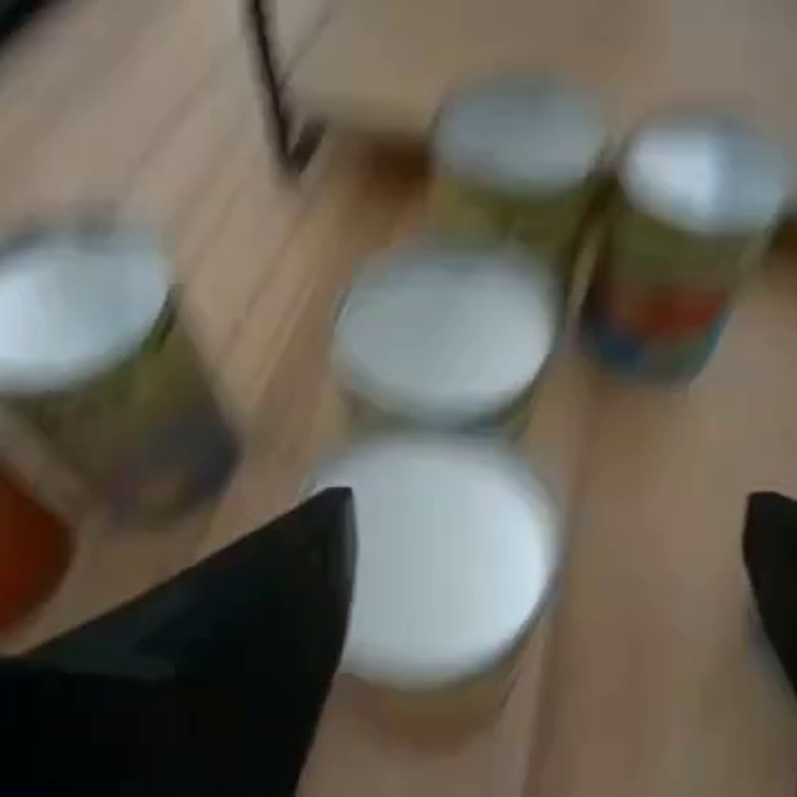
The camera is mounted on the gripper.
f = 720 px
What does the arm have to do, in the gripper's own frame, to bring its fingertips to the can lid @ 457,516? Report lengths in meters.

Left by 0.021 m; down by 0.030 m; forward by 0.059 m

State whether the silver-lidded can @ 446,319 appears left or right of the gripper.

Left

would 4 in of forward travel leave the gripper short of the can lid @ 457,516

No

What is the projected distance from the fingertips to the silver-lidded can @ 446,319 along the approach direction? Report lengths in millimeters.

112 mm

